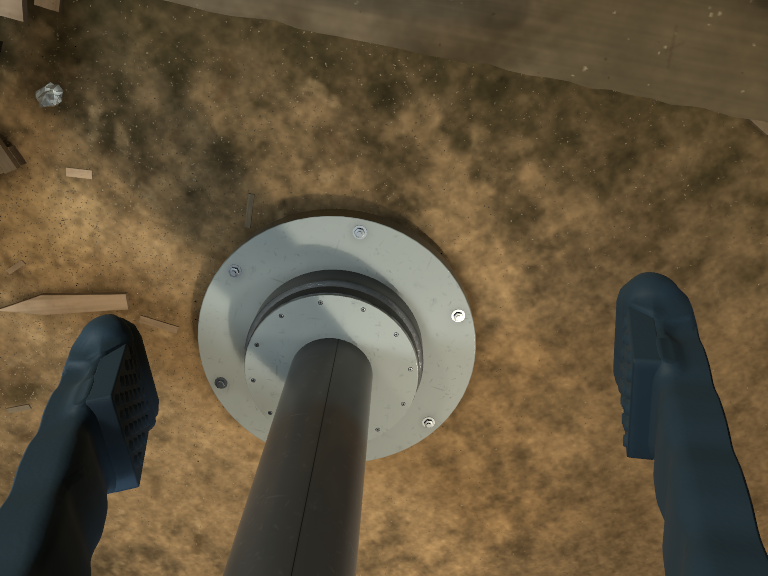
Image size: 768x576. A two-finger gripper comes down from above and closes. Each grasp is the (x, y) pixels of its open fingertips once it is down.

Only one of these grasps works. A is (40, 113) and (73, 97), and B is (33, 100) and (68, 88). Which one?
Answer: B

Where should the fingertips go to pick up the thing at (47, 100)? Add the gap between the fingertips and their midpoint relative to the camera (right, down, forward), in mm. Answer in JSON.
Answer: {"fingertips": [[28, 97], [73, 90]], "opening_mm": 82, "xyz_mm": [-577, -336, 1111]}

